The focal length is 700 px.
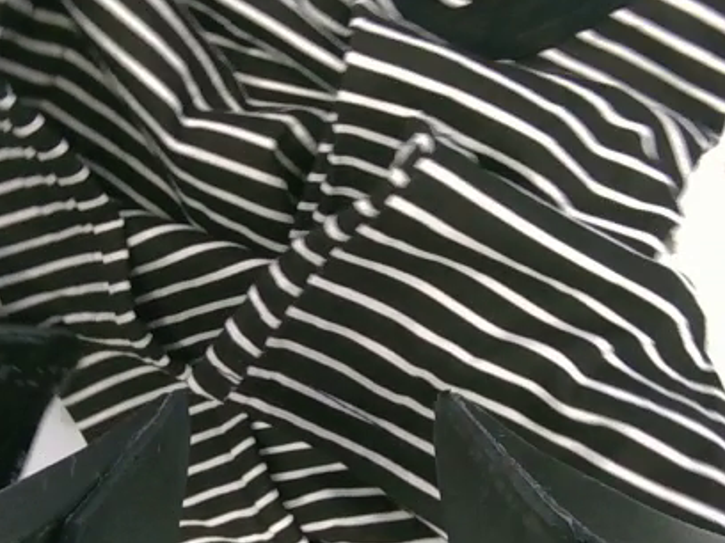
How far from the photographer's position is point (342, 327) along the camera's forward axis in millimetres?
207

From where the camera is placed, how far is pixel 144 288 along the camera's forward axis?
223mm

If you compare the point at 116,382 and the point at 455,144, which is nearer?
the point at 455,144

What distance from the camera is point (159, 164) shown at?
0.22m

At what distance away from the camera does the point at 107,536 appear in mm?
89

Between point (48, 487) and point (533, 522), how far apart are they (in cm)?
6.3

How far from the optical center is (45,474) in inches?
3.70

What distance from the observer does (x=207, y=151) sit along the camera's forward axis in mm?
209

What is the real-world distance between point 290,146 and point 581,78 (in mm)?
87

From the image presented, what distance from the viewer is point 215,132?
0.683ft

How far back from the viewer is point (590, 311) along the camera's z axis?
7.94 inches

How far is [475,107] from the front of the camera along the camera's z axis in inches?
8.06

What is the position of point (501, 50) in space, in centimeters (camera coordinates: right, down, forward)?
(4.0, -6.4, 21.1)

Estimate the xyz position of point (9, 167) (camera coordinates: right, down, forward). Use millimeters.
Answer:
(-107, -32, 208)

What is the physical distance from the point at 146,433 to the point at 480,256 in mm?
114

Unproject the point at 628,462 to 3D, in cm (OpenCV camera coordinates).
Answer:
(7.5, 5.4, 19.9)

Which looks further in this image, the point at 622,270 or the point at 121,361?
the point at 121,361

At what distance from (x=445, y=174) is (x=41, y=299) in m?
0.13

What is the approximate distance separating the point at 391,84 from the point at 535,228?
0.188 ft

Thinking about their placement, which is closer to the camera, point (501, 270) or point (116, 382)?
point (501, 270)

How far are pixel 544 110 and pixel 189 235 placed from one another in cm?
11.3
